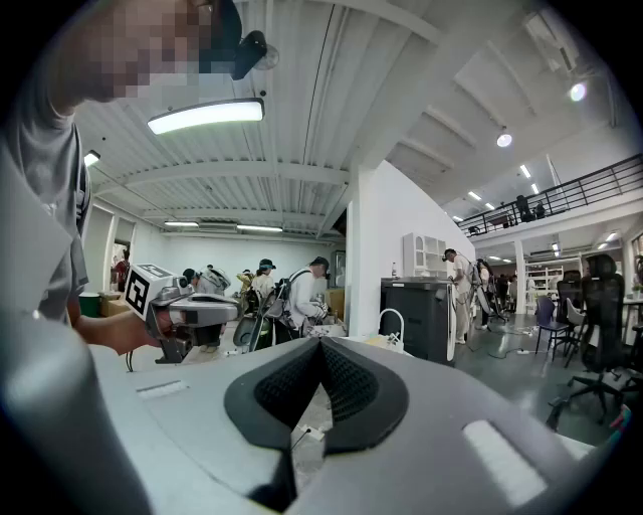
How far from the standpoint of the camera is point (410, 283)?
3.830 ft

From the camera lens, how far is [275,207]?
10.747 ft

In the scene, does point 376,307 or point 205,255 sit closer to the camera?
point 376,307

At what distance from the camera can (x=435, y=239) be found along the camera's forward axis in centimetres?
253.3

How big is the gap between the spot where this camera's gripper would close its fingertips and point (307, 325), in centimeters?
164.4

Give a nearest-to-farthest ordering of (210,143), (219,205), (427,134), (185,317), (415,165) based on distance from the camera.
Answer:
(185,317)
(210,143)
(219,205)
(427,134)
(415,165)

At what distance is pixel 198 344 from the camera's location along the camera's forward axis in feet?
0.62

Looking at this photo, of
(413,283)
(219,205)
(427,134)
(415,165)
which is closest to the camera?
(413,283)

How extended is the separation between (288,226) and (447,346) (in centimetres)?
395.7

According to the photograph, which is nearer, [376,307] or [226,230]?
[376,307]

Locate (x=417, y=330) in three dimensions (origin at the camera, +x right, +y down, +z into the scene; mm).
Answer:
(805, 582, 1069)

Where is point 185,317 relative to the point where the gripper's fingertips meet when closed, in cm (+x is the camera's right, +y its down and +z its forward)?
(-17.9, 2.5, 5.4)

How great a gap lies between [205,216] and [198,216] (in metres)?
0.20

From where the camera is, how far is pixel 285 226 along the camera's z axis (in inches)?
156.20

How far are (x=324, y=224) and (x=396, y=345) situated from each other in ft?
10.05

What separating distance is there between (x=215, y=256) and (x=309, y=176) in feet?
12.79

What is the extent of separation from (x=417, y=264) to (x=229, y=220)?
4.69 metres

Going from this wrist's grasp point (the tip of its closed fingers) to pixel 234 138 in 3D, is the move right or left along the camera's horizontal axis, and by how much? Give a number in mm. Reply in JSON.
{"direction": "left", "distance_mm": 1001}

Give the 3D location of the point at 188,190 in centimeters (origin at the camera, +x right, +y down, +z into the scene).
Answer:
(-261.9, -138.4, 228.0)

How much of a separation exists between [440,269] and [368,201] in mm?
2176

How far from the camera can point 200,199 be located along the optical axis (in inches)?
105.80

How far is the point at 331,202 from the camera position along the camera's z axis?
2.91m

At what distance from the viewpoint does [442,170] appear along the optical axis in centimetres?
475.4

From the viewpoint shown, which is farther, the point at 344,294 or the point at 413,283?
the point at 344,294

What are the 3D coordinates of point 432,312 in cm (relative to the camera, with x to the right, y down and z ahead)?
(90.1, 41.8, 102.3)

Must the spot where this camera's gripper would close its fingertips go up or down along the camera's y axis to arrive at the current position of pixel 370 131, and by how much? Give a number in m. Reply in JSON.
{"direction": "up", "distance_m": 1.412}

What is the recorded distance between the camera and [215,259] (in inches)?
161.61
